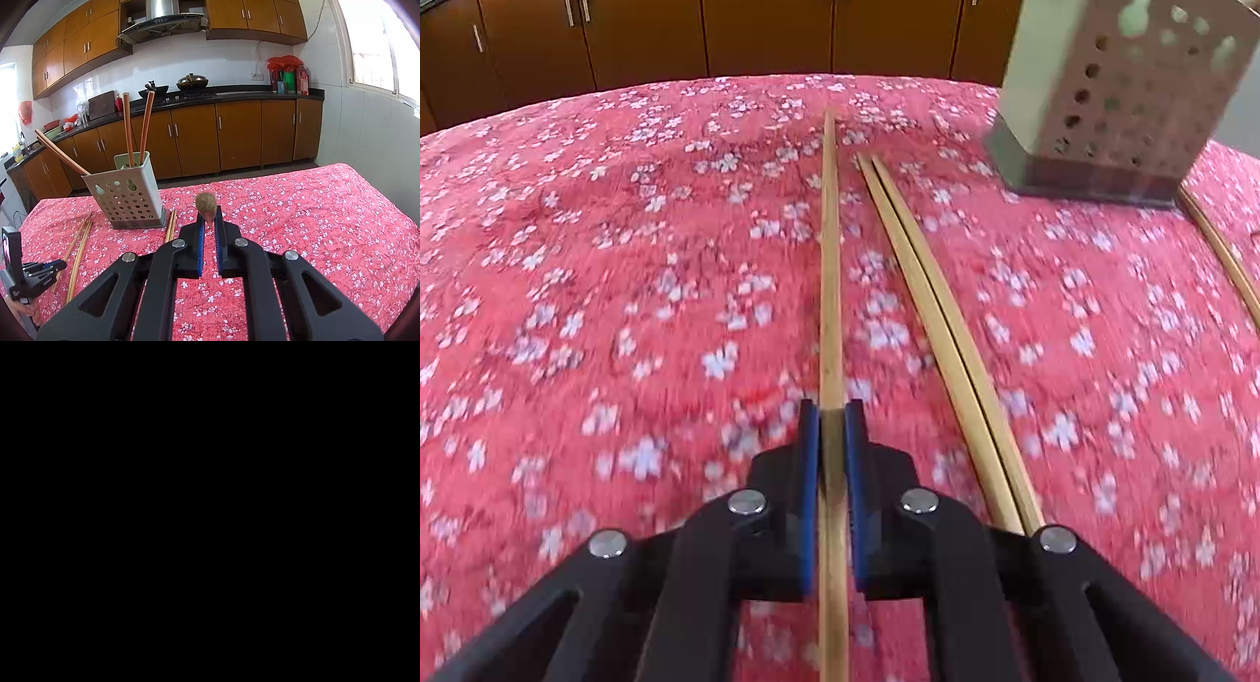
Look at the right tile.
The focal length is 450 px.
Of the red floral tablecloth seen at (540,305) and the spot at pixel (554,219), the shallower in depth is the red floral tablecloth seen at (540,305).
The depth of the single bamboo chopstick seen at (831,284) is 15.8 centimeters.
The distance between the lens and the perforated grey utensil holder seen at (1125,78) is 15.0 centimeters.
